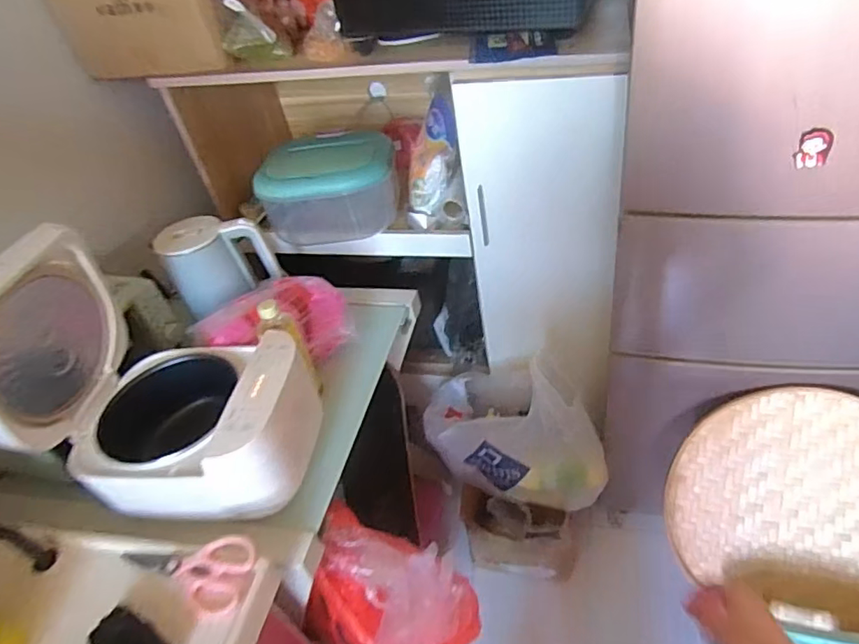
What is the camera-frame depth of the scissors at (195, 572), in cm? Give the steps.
Opposite edges: (131, 561), (251, 541)
Physical size across the line of sight ≈ 15.3 cm
Size in the image = √((251 − 131)² + (561 − 541)²) = 122 px
Focal length ≈ 550 px
Depth = focal length × physical size / size in the image = 550 × 15.3 / 122 = 69.0 cm
